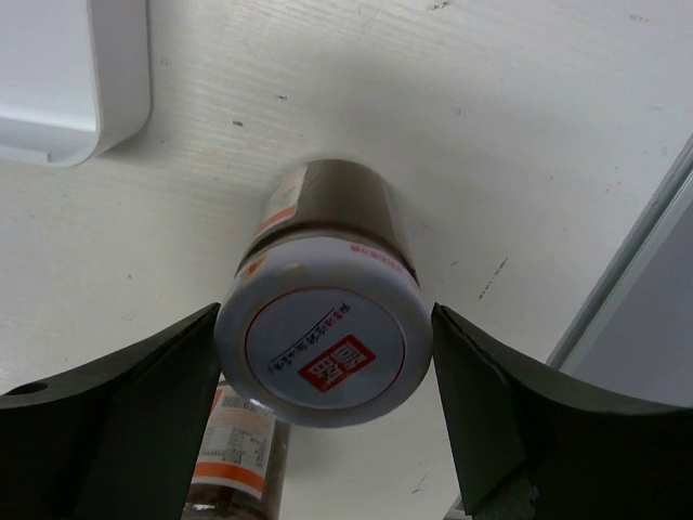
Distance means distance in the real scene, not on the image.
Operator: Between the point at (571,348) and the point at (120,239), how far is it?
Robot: I get 9.8 inches.
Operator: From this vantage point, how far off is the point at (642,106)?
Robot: The point at (642,106) sits about 6.9 inches away.
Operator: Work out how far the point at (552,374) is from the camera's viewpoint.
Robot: 3.5 inches from the camera.
